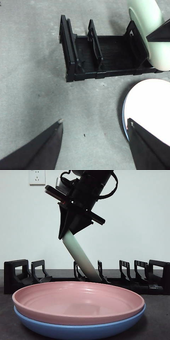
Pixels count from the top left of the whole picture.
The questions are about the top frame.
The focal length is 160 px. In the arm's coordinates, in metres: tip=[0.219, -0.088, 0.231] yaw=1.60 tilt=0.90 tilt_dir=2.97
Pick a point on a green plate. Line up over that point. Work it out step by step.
Green plate: pixel (147, 19)
Going straight down, the gripper lands at: (69, 156)
Error right in the picture ≈ 0.102 m
Error up in the picture ≈ 0.201 m
Picture right, in the arm's axes = (cos(yaw), sin(yaw)) = (cos(1.60), sin(1.60)) = (-0.029, 1.000)
Picture up, in the arm's axes = (-sin(yaw), cos(yaw)) = (-1.000, -0.029)
Move = error right × picture right + error up × picture up = 0.102 × (-0.029, 1.000) + 0.201 × (-1.000, -0.029) = (-0.204, 0.096) m
New position = tip + move = (0.219, -0.088) + (-0.204, 0.096) = (0.015, 0.008) m
Distance to move = √((-0.204)² + 0.096²) = 0.225 m
Lined up before moving (within 0.02 m)? 0.225 ≥ 0.02, so no
